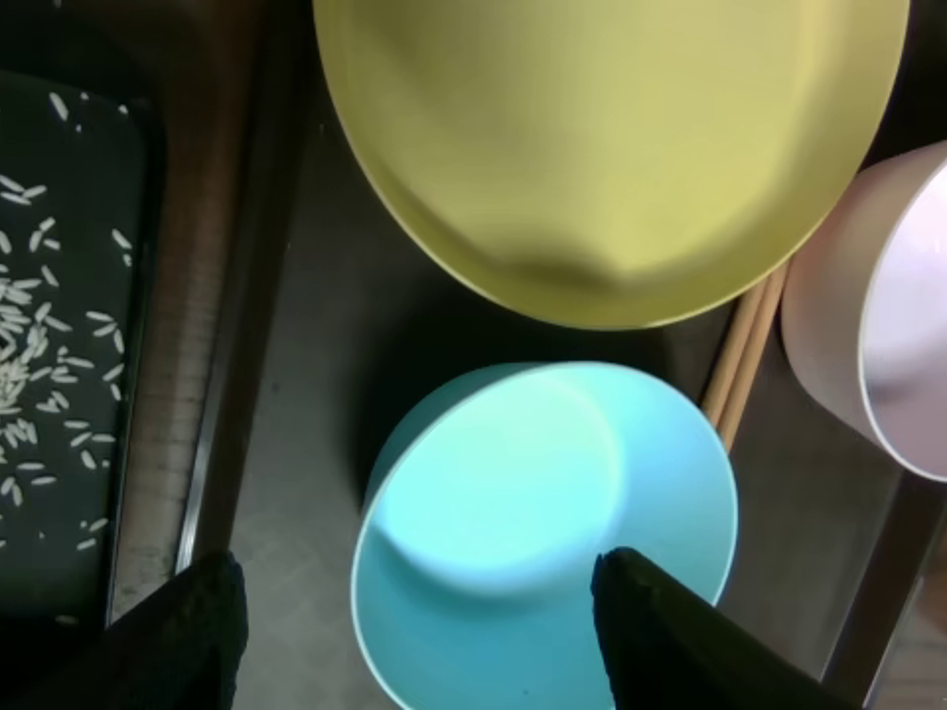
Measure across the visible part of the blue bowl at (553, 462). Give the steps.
Physical size: about 11.8 cm
Edges: (360, 536), (734, 536)
Size in the image = 734 - 360 = 374 px
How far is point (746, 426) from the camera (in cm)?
24.8
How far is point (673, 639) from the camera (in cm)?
6.8
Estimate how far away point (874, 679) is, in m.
0.29
